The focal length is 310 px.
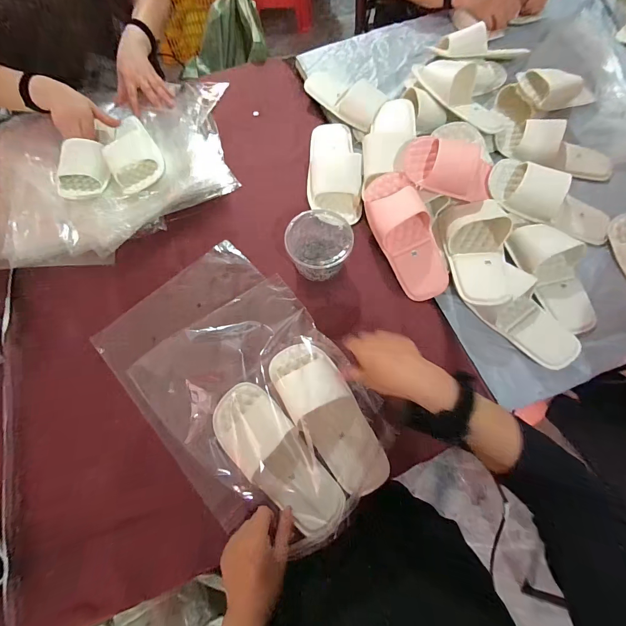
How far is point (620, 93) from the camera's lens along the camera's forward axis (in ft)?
2.160

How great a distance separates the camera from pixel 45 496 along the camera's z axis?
0.452 m

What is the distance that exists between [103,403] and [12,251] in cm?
34.8

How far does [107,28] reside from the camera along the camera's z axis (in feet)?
2.371

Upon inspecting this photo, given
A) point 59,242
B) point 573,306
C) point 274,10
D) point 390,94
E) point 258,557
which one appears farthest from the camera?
point 274,10

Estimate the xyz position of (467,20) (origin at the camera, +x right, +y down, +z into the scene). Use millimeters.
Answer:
(373, -706, 756)

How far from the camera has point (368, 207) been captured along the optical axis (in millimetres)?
566

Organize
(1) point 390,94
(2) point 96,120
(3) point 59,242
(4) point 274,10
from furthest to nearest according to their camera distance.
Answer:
(4) point 274,10
(1) point 390,94
(2) point 96,120
(3) point 59,242

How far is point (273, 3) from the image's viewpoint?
1.602m

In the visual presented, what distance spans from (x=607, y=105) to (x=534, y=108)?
0.558 feet

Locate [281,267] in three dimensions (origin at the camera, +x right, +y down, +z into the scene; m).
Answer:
(-0.060, -0.084, 0.584)

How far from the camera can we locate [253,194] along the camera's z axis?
0.647m

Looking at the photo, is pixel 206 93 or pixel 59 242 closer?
pixel 59 242

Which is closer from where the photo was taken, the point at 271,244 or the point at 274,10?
the point at 271,244

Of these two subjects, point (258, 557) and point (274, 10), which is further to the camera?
point (274, 10)

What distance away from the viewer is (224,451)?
0.464 m

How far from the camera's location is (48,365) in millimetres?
522

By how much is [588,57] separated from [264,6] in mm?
1603

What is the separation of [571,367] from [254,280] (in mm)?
541

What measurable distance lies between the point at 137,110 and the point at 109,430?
0.657 m

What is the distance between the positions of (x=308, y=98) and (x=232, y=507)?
2.766 feet

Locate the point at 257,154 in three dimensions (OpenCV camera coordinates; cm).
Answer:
(-11.9, -34.2, 67.6)

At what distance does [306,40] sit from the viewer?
1.756 metres
